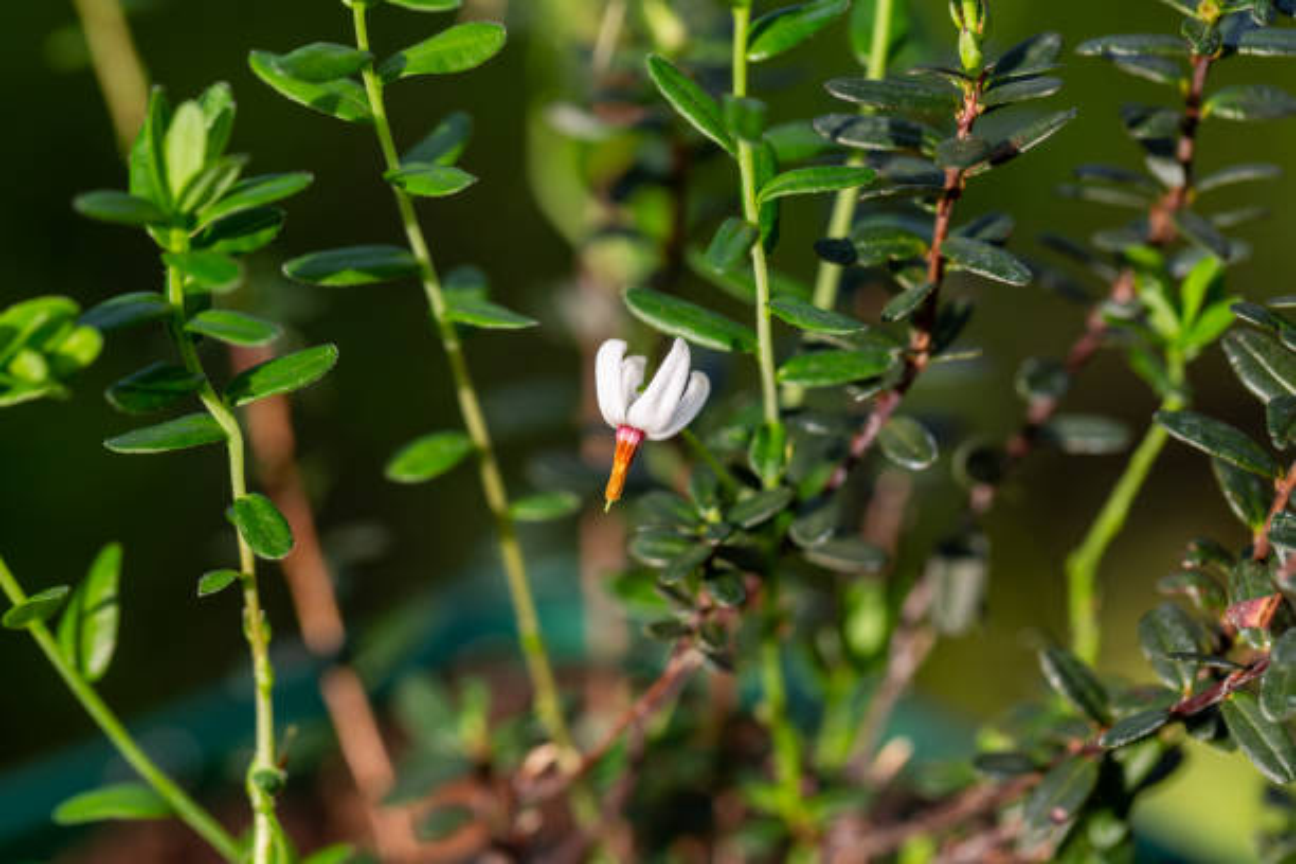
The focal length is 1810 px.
**Question:** I'm curious how long the green leaf @ [354, 265] is. [meters] Roughly is fine. Reply in plain English.
**Answer:** I'd guess 0.01 metres.

**Question:** Straight-line distance, the green leaf @ [354, 265] to the leafy stem @ [244, 566], in meters? Roughly is fine. Reply in plain English.
**Answer:** They're about 0.03 metres apart.

**Question:** Give the depth of the green leaf @ [354, 265] relative to the camera. [meters] Roughly is fine. Reply in plain English.
**Answer:** I'd estimate 0.15 metres.

